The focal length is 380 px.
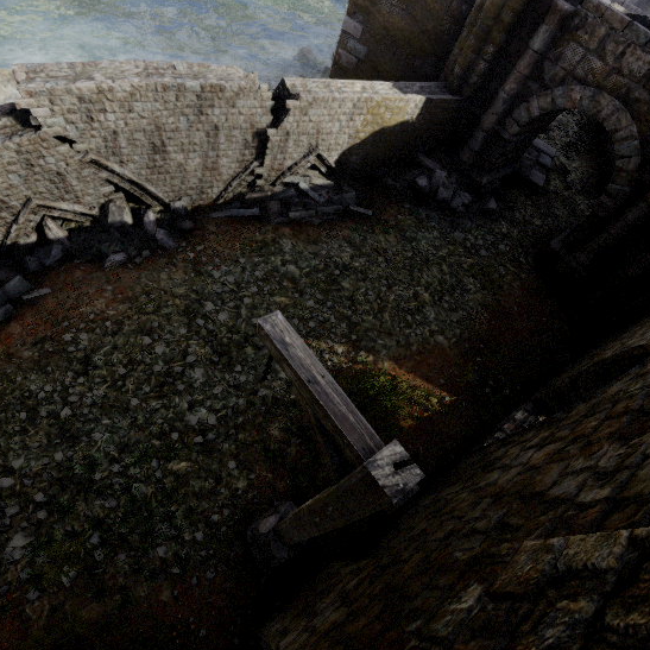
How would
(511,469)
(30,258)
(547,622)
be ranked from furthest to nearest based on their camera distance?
(30,258), (511,469), (547,622)

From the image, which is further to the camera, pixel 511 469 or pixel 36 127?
pixel 36 127

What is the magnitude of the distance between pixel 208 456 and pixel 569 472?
5374 mm

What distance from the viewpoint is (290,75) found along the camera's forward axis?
17.5 m

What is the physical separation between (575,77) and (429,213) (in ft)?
14.4

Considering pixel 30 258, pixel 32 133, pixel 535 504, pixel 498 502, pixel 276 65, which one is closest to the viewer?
pixel 535 504

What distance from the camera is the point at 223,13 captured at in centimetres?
2125

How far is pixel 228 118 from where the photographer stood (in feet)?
26.9

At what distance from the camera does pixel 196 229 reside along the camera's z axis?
9047mm

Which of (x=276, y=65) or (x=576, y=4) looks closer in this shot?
(x=576, y=4)

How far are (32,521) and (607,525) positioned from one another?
7.11m

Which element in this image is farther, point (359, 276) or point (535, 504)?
point (359, 276)

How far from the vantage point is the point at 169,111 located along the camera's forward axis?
7532mm

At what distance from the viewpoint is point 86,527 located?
574 cm

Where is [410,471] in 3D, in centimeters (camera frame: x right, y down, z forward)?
(53, 91, 235)

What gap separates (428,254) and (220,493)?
7703 mm

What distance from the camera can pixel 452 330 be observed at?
9212 mm

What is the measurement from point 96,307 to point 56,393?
1854mm

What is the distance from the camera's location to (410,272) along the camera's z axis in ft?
32.4

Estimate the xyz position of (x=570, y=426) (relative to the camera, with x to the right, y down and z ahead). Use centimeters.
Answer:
(302, 124, 461)

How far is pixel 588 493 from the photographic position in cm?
300

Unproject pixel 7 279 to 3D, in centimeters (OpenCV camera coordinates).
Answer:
(-629, -90, 765)

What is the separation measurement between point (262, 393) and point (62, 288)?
15.0 feet
